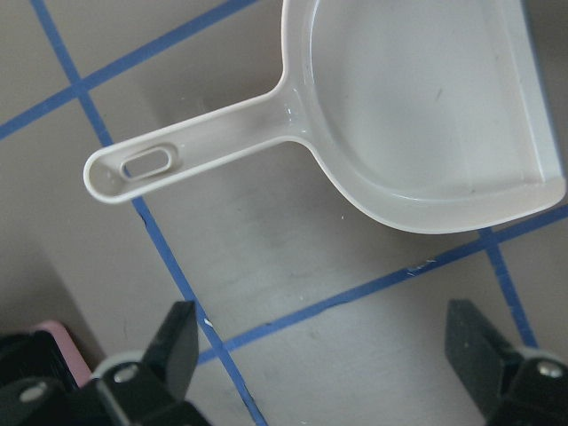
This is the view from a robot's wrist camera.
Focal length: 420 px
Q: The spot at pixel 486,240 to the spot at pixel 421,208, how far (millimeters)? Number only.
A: 64
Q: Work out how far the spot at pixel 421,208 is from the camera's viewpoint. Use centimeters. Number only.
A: 33.7
